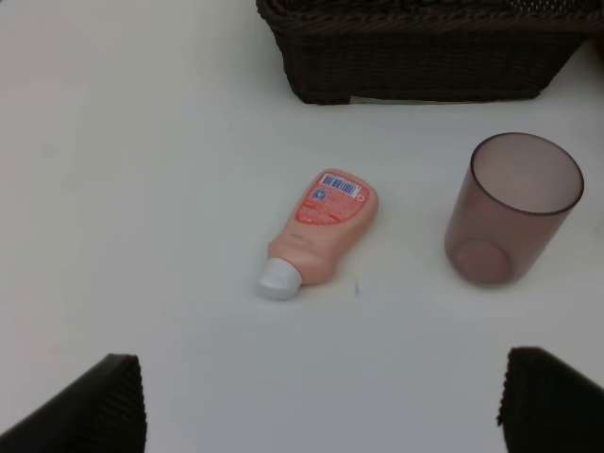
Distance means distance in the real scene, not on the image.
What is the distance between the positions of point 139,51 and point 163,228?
22.7cm

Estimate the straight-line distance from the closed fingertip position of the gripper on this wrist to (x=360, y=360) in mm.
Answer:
273

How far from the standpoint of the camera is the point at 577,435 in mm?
93

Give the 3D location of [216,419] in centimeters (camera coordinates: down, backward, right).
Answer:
(12.0, -36.2, -5.7)

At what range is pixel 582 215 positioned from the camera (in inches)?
18.47

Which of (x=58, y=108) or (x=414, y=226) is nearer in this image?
(x=414, y=226)

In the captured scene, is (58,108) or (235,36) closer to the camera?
(58,108)

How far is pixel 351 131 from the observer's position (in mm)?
520

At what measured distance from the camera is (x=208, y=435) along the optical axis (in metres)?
0.357

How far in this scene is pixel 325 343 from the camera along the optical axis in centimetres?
39.5

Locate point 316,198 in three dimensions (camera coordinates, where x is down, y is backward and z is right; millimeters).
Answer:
(-23, -431, 7)

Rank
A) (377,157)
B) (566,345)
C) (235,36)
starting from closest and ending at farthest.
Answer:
(566,345)
(377,157)
(235,36)

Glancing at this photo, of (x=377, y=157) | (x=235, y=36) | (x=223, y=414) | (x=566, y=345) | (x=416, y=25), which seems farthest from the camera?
(x=235, y=36)

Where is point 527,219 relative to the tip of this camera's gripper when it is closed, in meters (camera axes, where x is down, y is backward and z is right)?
(-0.036, -0.223, 0.129)

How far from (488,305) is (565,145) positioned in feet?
0.622

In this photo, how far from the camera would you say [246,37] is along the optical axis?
23.54 inches

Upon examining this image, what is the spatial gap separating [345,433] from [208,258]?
163mm

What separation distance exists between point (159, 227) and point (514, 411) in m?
0.371

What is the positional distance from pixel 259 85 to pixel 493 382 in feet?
1.119

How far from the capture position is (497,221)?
36.0cm

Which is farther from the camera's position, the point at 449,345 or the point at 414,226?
the point at 414,226

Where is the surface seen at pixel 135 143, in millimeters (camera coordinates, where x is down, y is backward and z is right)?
(-74, -503, -150)

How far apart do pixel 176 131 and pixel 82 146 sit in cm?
8.1

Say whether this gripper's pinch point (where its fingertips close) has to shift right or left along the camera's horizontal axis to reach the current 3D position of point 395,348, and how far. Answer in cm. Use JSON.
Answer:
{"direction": "right", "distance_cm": 5.8}

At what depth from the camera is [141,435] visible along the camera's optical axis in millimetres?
121

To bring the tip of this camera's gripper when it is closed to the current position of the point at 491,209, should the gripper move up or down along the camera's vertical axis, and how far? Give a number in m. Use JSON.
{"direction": "up", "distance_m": 0.042}

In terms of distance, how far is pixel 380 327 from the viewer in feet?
1.323
